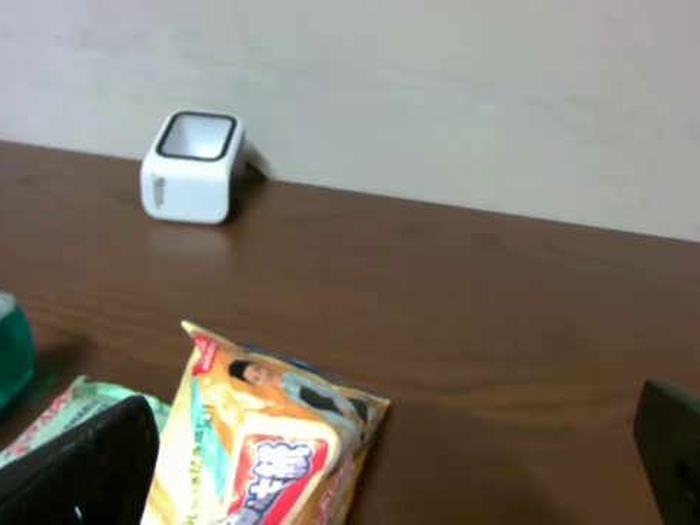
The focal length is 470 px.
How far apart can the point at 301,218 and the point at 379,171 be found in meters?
0.118

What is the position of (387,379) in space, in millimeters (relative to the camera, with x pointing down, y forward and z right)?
(80, 324, 26)

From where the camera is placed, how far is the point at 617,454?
28.0 cm

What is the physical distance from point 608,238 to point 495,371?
0.955 feet

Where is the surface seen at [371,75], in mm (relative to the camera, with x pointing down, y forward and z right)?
(-205, 514, 24)

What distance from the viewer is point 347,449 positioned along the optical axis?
22.3 centimetres

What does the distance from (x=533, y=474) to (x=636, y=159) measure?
393 millimetres

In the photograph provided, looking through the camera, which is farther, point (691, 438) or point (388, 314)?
point (388, 314)

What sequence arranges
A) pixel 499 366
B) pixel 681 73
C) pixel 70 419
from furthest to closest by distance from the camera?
pixel 681 73
pixel 499 366
pixel 70 419

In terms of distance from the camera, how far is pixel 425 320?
0.380m

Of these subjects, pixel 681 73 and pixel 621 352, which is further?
pixel 681 73

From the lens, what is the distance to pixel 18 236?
17.57 inches

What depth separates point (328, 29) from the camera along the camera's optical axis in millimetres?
505

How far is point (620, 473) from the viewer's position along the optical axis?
0.269 meters

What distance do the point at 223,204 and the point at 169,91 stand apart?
20.0 centimetres

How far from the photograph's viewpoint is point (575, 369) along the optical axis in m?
0.341

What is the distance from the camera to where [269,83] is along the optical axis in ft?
1.791

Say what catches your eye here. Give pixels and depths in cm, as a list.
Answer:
- plain pale wall [506, 88]: 48.8 cm
